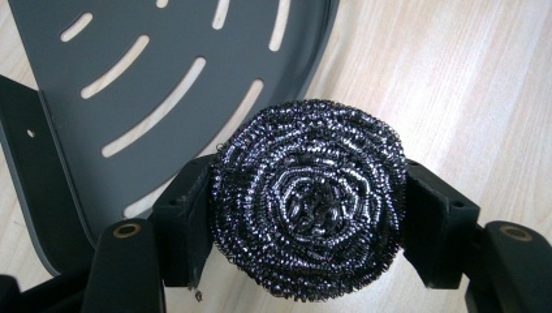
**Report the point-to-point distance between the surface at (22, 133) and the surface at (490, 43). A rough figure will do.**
Approximately 11 in.

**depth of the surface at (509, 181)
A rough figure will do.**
It's 7 in away.

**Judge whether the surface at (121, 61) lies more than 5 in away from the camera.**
yes

